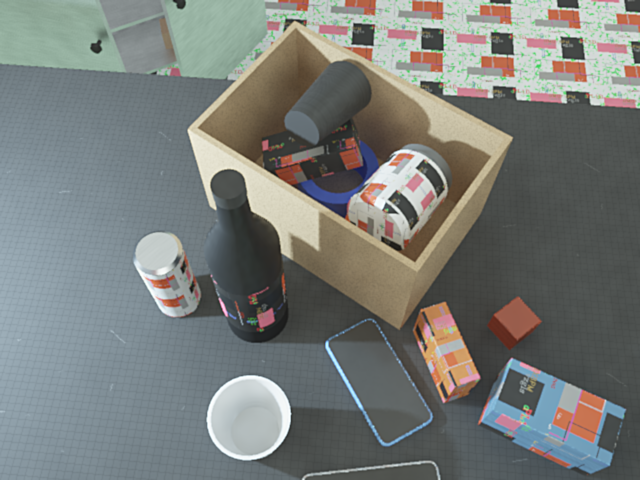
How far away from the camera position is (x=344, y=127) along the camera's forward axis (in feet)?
2.694

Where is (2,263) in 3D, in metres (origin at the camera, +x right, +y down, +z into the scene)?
(-0.407, 0.030, 0.859)

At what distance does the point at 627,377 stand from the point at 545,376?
0.144 meters

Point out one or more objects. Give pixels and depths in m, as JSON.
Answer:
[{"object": "cup", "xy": [249, 417], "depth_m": 0.765}, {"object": "cube", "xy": [513, 323], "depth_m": 0.780}]

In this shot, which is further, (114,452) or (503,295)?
(503,295)

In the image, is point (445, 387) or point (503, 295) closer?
point (445, 387)

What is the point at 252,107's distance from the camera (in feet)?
2.731

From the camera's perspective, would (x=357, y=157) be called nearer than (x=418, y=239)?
Yes

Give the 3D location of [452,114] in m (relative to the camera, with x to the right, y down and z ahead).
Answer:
(0.150, -0.142, 0.762)

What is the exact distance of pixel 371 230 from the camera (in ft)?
2.457

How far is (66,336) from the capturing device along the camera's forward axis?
2.671 feet

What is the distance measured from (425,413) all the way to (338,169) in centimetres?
30.9

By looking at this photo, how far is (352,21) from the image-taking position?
83.68 inches

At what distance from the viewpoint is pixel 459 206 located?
701 mm

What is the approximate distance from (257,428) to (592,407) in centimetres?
36.2

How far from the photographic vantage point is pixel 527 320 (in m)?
0.781

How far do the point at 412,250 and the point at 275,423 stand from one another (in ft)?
0.911

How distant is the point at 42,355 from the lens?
2.635ft
